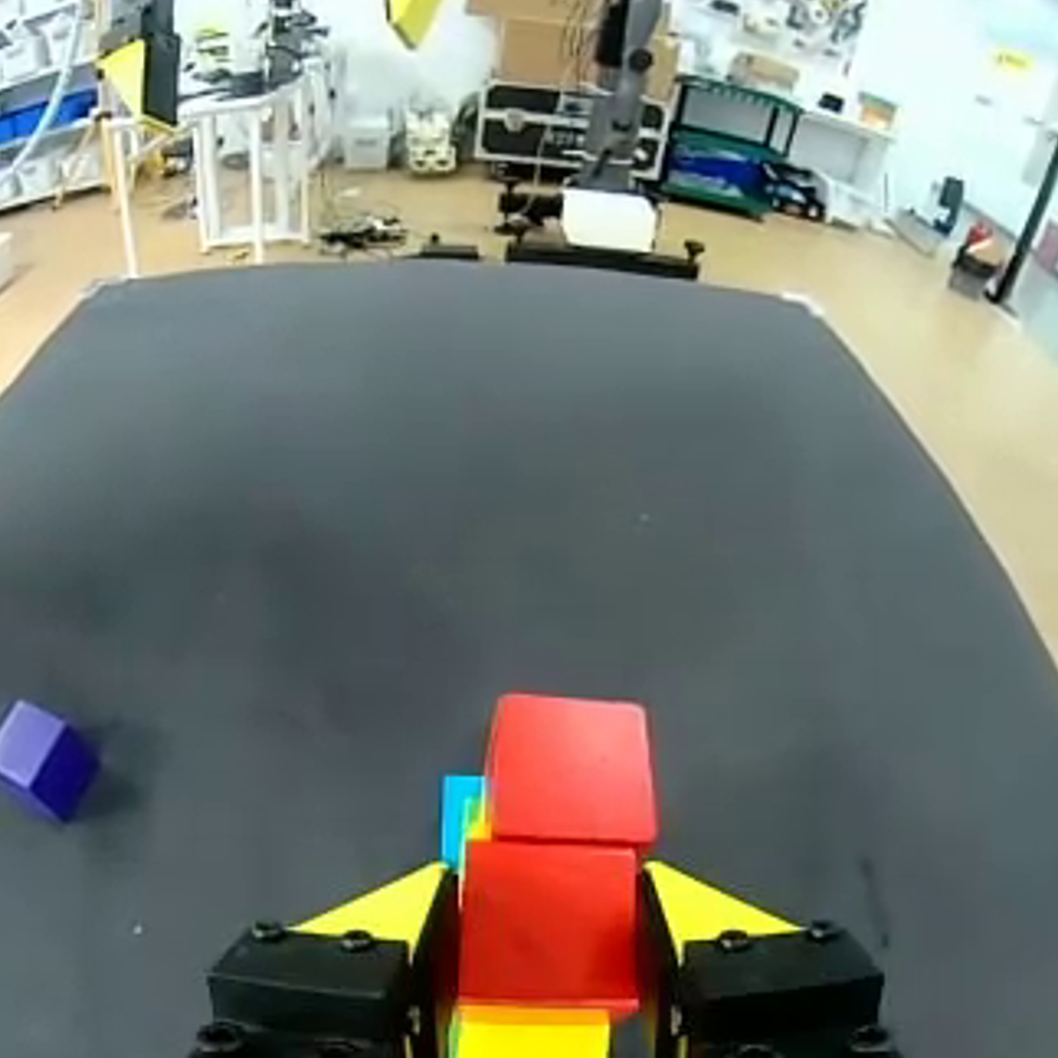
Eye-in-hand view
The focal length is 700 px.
> Seen by the camera, which item is not farther left, the red cube at x=568, y=761 or the purple cube at x=37, y=751?
the red cube
> Drawing a vertical line through the purple cube at x=37, y=751, how many of the red cube at x=568, y=761 and the purple cube at x=37, y=751 lie strictly to its left in the picture: none or one?
none
